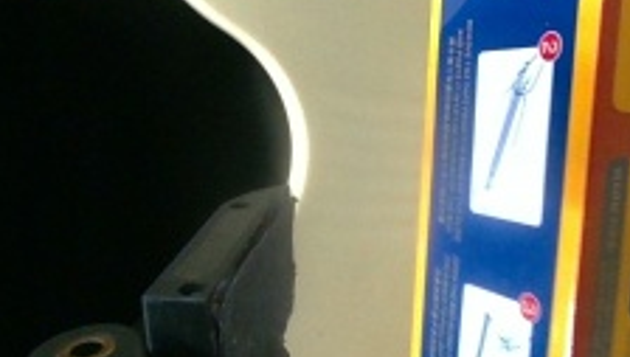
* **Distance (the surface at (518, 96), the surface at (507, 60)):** 0.9 centimeters
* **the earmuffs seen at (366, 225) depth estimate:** Not in frame
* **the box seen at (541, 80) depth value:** 12.3 centimeters
